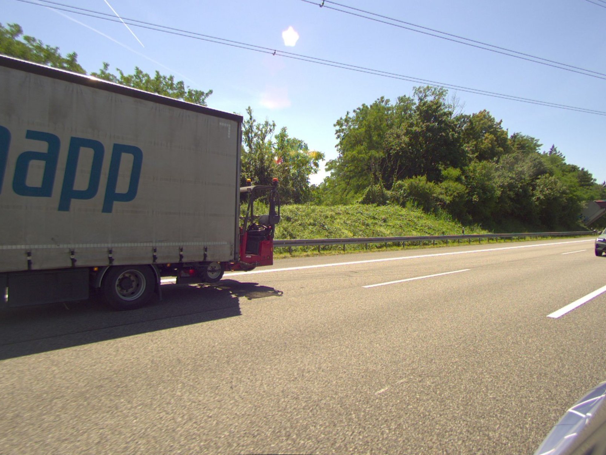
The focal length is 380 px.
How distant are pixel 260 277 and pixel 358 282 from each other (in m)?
2.63

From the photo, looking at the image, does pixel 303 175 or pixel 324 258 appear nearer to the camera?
pixel 324 258

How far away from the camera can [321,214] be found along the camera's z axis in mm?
26631

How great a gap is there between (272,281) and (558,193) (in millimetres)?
60513

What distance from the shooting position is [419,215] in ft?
116

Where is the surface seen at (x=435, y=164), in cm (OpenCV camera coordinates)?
(1738, -795, 5056)

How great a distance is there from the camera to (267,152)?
29.7m

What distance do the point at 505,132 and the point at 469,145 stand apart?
14.7 m

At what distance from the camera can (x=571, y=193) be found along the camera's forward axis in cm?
6229

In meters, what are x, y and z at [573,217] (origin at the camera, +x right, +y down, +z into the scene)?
(49.50, -1.73, 72.28)

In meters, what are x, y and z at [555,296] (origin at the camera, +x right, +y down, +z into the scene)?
(5.23, 1.37, 8.18)

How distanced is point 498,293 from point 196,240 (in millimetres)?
6441

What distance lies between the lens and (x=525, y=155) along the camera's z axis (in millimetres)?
67730

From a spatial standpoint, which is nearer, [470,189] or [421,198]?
[421,198]

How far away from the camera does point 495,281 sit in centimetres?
1016

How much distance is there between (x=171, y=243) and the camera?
6.76 meters

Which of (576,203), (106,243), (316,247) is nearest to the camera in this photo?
(106,243)

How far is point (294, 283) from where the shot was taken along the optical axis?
9297mm

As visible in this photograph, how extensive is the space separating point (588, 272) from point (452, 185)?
2933cm

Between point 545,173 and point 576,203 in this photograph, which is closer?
point 545,173

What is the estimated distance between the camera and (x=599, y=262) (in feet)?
51.4

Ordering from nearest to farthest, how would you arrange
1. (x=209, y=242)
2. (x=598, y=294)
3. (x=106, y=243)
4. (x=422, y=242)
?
(x=106, y=243) < (x=209, y=242) < (x=598, y=294) < (x=422, y=242)

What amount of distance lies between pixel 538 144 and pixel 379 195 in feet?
176
